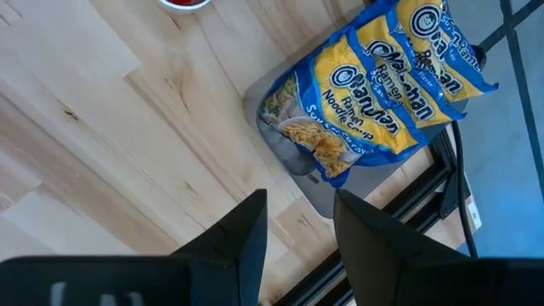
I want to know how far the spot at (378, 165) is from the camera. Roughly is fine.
Depth: 27 cm.

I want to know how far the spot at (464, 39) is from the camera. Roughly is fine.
Depth: 23 cm.

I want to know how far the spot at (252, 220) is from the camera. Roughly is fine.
Depth: 8 cm.

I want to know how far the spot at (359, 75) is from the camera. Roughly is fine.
Depth: 22 cm.

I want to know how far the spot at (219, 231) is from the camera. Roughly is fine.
Depth: 7 cm.

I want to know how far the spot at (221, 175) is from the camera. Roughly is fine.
Depth: 29 cm.

